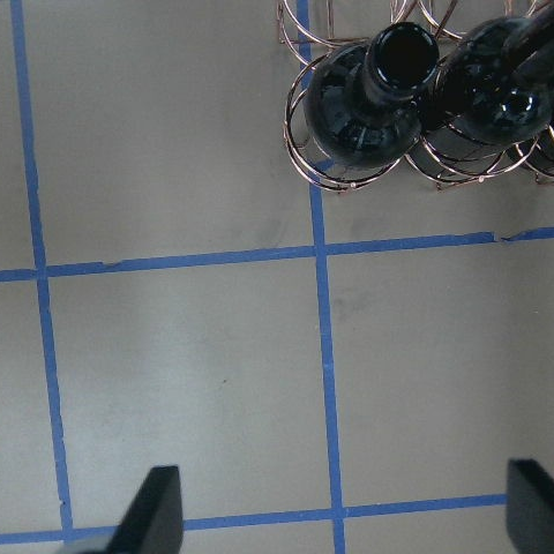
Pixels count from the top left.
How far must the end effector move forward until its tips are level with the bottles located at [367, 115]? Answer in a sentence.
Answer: Looking down the gripper's axis, the fingertips are behind the bottles located at [367, 115] by 0.127 meters.
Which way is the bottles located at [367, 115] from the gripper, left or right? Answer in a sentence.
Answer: To center on the bottles located at [367, 115], the arm must translate right.
